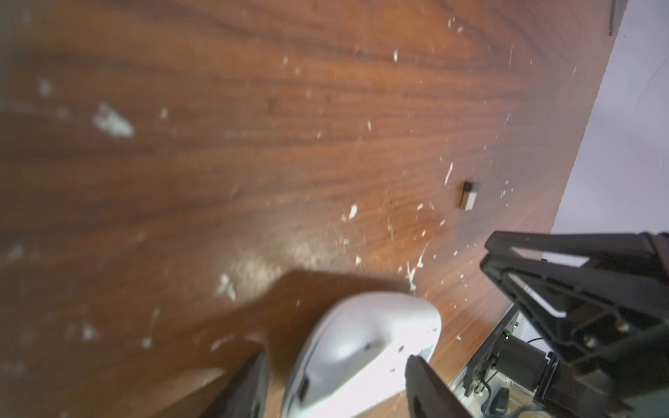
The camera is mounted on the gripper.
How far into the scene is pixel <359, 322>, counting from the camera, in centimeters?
10.1 cm.
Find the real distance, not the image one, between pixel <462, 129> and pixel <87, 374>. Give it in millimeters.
199 mm.
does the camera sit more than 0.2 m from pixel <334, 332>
No.
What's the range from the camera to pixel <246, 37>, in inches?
2.6 in.
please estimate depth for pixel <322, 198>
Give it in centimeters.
9.7 cm.
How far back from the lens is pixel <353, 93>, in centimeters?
9.4 cm.
